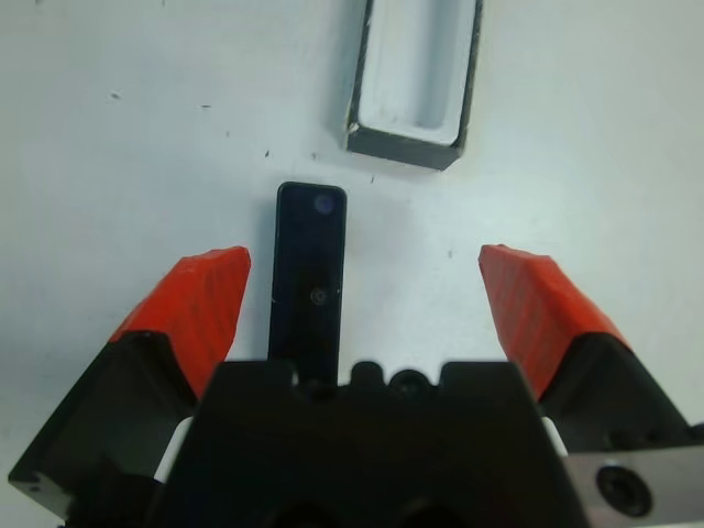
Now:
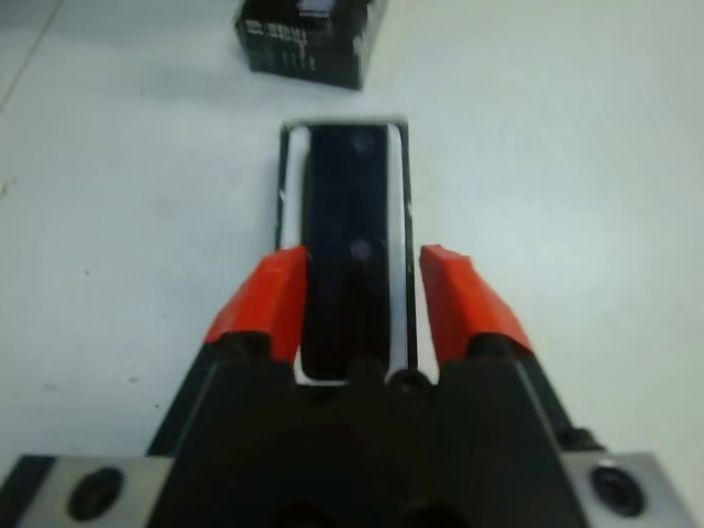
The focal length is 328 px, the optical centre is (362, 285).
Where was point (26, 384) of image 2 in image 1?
[92, 88]
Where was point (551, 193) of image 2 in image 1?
[582, 44]
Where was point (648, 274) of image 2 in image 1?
[632, 128]
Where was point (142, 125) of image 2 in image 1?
out of view
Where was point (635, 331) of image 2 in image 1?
[613, 166]
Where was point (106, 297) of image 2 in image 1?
[183, 23]
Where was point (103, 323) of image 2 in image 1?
[180, 47]
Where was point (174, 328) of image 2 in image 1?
[251, 68]
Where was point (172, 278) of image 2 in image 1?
[252, 21]
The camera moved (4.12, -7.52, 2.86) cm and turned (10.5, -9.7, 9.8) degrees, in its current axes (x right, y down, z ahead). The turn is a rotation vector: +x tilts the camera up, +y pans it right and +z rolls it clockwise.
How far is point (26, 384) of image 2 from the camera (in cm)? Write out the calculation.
Same point in image 1: (92, 88)
Lens distortion: too large to triangulate
Depth by eye ≈ 12.9 cm
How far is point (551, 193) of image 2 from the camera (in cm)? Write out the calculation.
Same point in image 1: (582, 44)
Lens distortion: small
Corrected for the turn = (582, 44) rotated by (-10.5, 9.7, -9.8) degrees = (596, 68)
Shift in y = 68 - 193 = -125 px
Pixels from centre = 68 - 285 = -217 px
Depth = (focal length * move down - pixels from centre * move ahead) / shift = (328 * (-7.52) - (-217) * 2.86) / (-125) = (-2466.56 - (-620.62)) / (-125) = -1845.94 / (-125) = 14.8 cm
